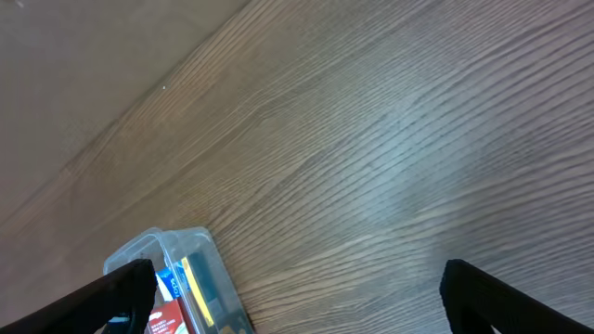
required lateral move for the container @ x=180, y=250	left
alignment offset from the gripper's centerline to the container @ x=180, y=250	16 centimeters to the left / 21 centimeters down
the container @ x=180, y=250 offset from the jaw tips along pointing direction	26 centimeters
